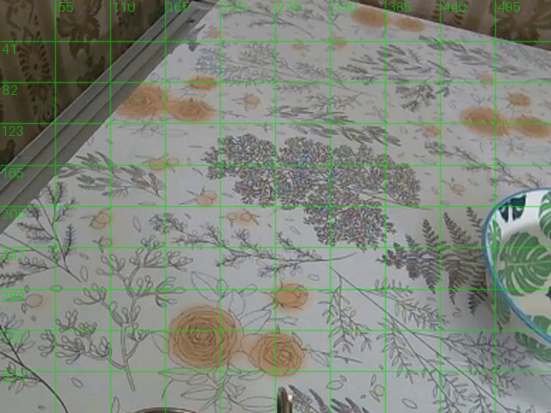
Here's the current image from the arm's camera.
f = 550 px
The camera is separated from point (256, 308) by 0.314m.
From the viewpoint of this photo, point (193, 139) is 0.415m away.
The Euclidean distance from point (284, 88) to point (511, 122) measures 0.193m.
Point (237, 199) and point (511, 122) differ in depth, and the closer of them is point (237, 199).
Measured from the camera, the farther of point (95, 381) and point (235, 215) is point (235, 215).
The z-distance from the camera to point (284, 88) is 0.474m.
